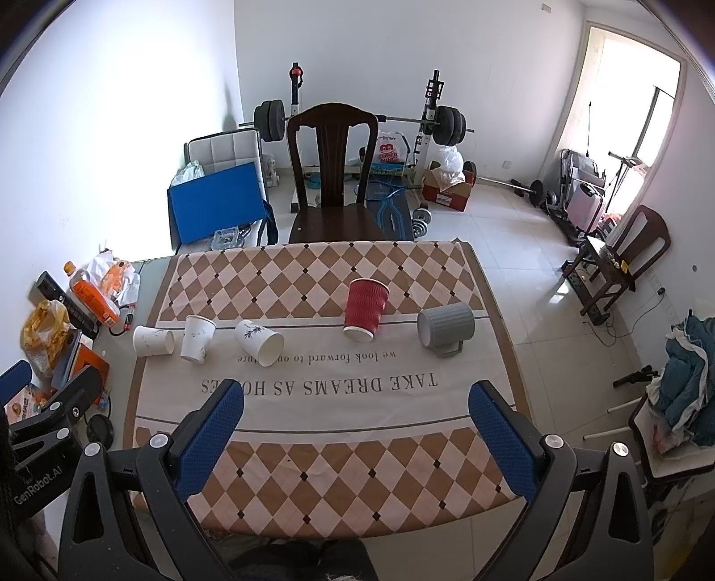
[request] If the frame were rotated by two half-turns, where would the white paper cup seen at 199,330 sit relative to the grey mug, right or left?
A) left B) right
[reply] A
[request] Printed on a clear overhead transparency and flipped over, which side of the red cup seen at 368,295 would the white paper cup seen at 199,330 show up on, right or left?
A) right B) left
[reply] A
